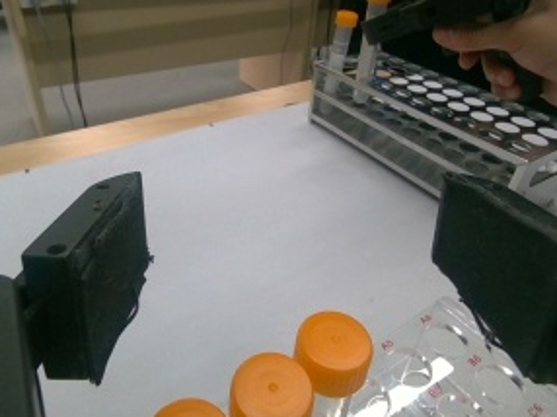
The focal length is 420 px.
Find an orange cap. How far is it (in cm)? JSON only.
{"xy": [271, 392], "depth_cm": 10.4}
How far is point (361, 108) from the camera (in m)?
0.433
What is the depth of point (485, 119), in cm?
35.3
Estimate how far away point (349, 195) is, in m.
0.384
